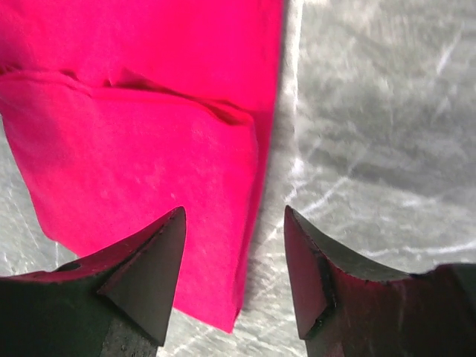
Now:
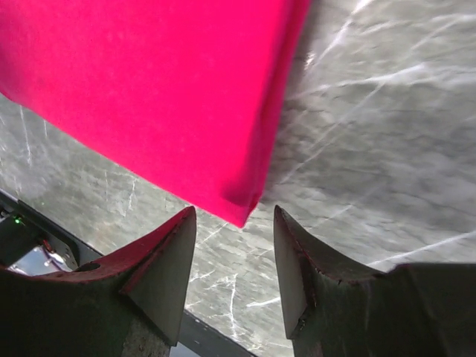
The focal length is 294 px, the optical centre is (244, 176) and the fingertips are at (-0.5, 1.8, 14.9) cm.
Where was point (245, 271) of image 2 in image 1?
[237, 355]
